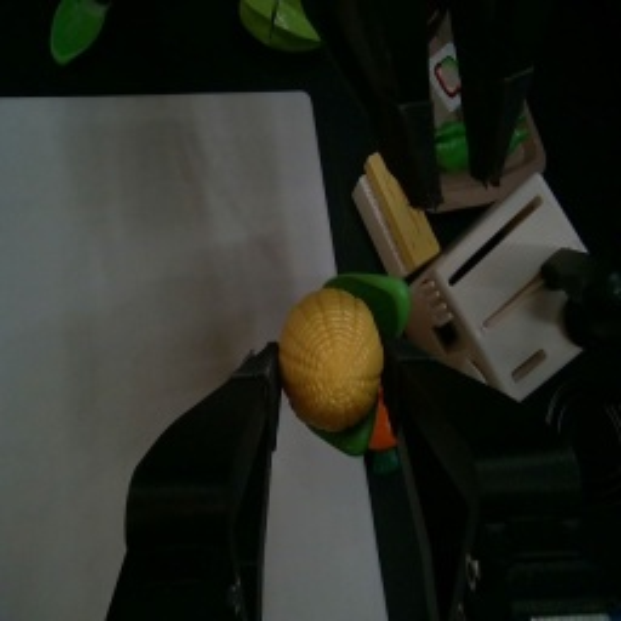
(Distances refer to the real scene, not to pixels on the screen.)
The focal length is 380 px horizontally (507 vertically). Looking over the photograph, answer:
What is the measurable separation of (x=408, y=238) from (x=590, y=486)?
0.194 meters

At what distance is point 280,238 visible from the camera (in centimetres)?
27.8

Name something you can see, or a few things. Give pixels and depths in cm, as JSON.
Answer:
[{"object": "corn", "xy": [338, 360], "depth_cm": 11.6}]

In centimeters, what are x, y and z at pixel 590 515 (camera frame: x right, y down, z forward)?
(20.7, 10.9, 28.0)

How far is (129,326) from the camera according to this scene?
0.807ft

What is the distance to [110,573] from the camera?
21.6 centimetres

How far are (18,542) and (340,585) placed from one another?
0.613ft

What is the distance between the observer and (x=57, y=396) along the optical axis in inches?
9.04

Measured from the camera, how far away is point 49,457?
22.2cm

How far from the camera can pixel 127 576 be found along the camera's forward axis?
0.227ft

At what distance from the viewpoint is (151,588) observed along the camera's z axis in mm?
67

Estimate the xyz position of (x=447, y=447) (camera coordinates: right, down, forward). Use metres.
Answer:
(0.031, 0.022, 0.085)

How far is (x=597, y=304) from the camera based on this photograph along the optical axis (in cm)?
13.8

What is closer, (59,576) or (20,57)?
(59,576)

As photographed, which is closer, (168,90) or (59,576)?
(59,576)

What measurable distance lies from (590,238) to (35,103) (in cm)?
45.4

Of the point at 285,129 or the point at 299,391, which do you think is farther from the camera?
the point at 285,129

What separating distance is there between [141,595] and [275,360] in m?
0.067
